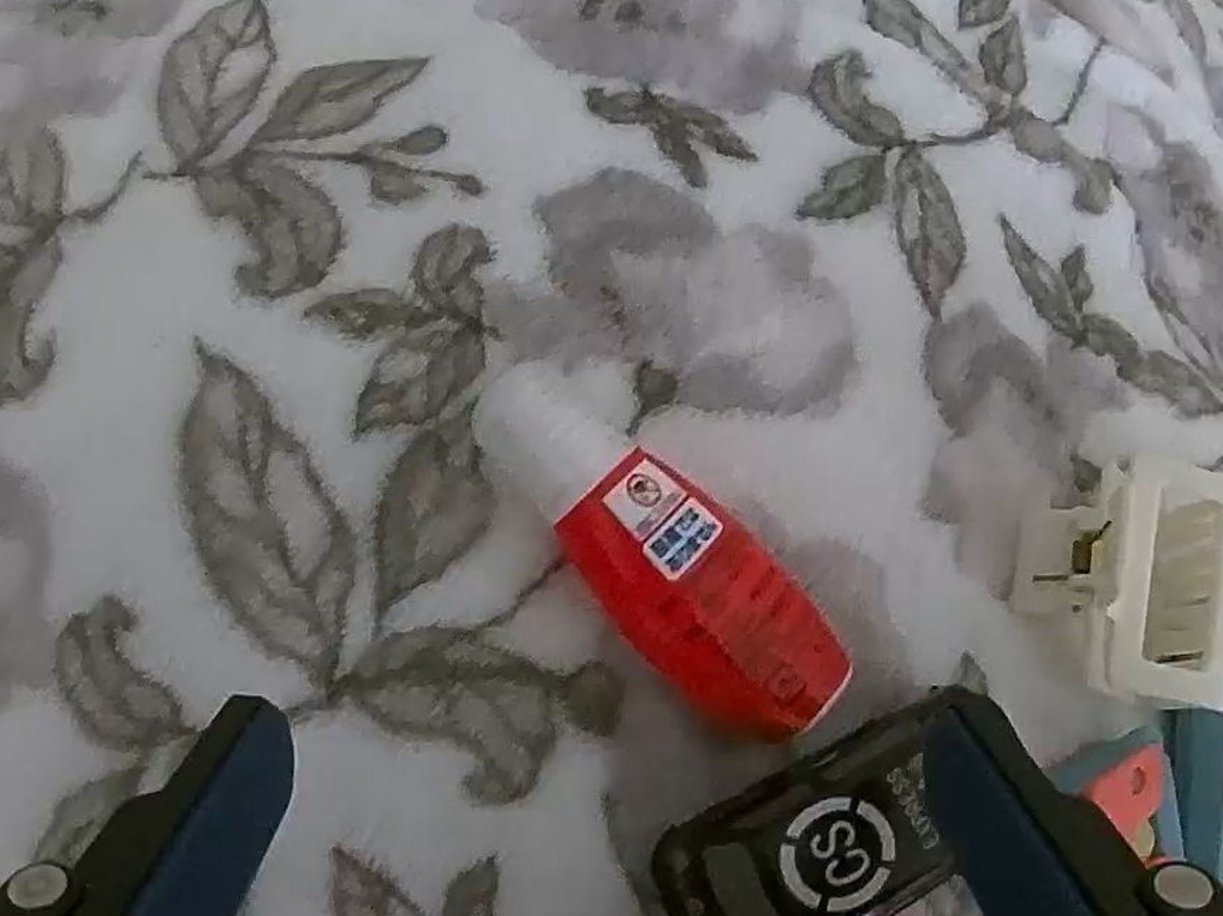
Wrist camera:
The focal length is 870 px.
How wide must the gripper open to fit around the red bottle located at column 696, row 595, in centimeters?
Just about 2.5 cm.

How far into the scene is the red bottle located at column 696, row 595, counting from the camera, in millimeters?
The camera is 134 mm from the red bottle located at column 696, row 595.

